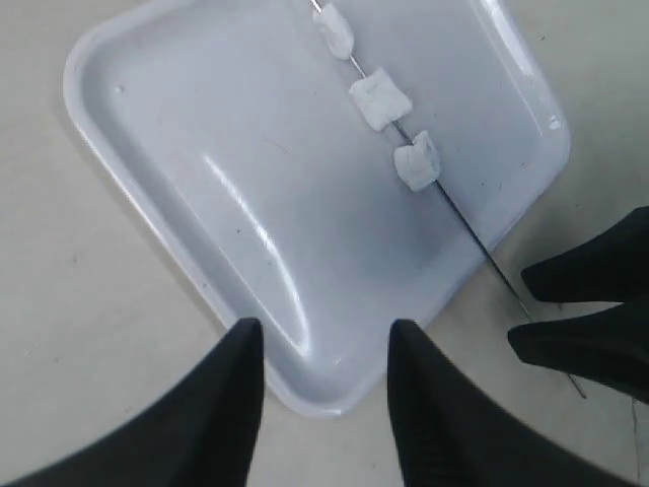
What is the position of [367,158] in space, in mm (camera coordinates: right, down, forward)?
(23, -33, 261)

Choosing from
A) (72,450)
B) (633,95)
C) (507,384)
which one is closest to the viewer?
(72,450)

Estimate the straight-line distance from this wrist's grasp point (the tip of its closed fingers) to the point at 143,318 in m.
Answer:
0.110

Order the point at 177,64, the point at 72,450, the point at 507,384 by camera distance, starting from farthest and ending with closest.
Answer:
the point at 507,384 → the point at 177,64 → the point at 72,450

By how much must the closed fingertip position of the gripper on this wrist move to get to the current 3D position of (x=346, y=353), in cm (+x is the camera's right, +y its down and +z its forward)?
(1.0, 3.2, 12.2)

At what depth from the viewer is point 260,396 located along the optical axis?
113mm

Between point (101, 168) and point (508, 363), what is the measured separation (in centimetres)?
24.2

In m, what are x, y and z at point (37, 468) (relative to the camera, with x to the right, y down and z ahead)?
(-0.101, 0.087, 0.178)

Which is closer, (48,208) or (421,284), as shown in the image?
(48,208)

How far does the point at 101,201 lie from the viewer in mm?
199

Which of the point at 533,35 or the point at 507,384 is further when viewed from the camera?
the point at 533,35

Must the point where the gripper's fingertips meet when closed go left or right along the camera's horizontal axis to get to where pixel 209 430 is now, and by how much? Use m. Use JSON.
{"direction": "left", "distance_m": 0.018}

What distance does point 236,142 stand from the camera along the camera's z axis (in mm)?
227

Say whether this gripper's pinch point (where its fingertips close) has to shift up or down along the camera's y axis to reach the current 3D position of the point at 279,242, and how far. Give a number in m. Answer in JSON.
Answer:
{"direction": "up", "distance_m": 0.022}

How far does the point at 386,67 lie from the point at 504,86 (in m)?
0.092

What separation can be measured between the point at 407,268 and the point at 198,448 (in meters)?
0.208

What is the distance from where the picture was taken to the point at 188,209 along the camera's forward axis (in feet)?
0.694

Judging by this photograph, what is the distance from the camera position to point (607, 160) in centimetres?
36.8

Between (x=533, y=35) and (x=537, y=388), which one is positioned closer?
(x=537, y=388)

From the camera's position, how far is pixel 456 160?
0.957 feet

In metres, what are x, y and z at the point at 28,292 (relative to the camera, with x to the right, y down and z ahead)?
(-0.107, 0.026, 0.183)

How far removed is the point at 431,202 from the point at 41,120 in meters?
0.191

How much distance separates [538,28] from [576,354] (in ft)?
0.761

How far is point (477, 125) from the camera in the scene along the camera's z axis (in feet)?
0.997

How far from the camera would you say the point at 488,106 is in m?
0.311

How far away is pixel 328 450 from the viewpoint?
232 millimetres

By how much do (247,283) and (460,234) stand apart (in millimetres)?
131
